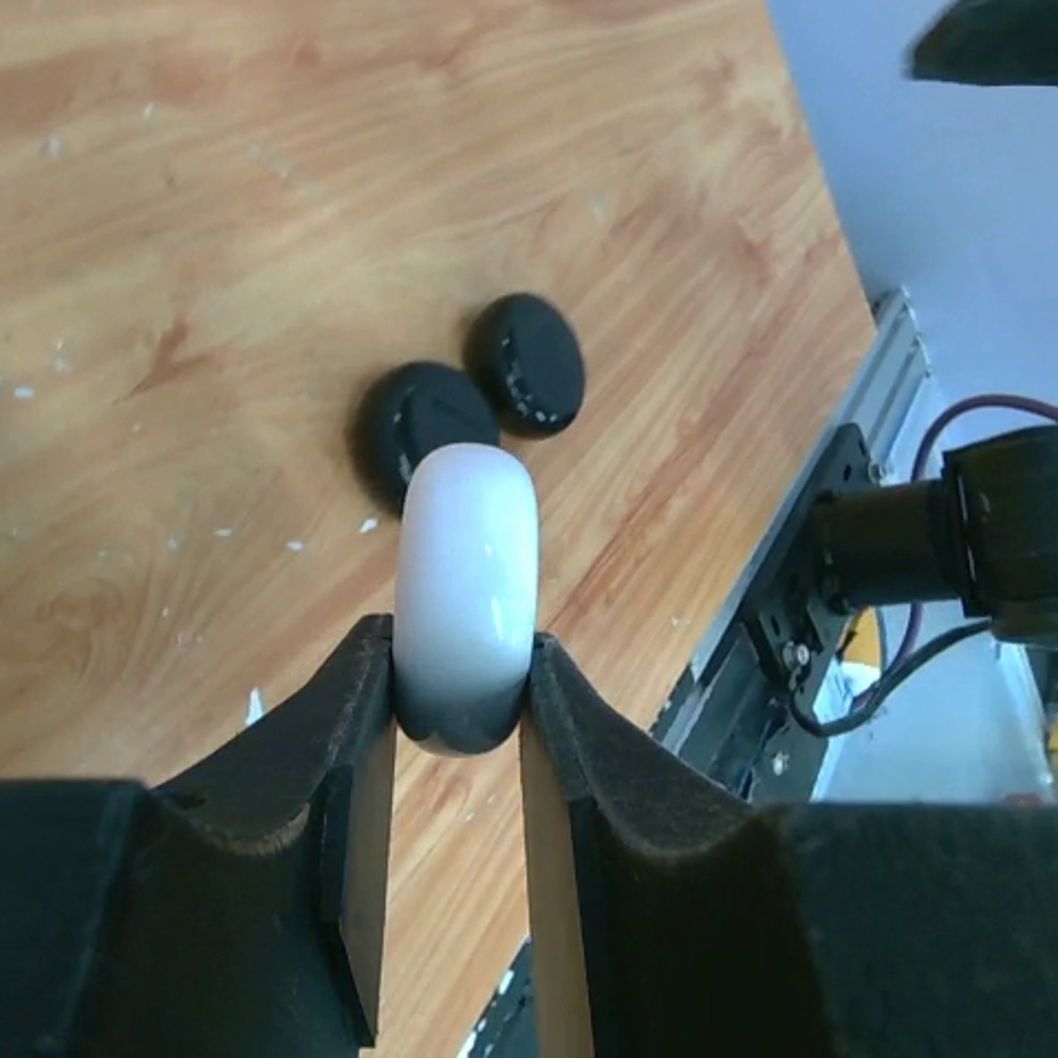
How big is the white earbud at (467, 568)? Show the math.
True size ~ 4.7 cm
Endpoints: (457, 755), (474, 445)
Size in pixels = sqrt((474 - 457)**2 + (755 - 445)**2) = 310 px
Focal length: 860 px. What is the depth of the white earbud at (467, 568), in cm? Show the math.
Depth = focal length * true size / size in pixels = 860 * 4.7 / 310 = 13.0 cm
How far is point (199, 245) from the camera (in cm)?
21.7
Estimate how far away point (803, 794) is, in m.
0.41
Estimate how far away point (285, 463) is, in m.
0.23
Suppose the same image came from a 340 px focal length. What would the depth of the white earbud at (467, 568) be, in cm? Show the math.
Depth = focal length * true size / size in pixels = 340 * 4.7 / 310 = 5.2 cm
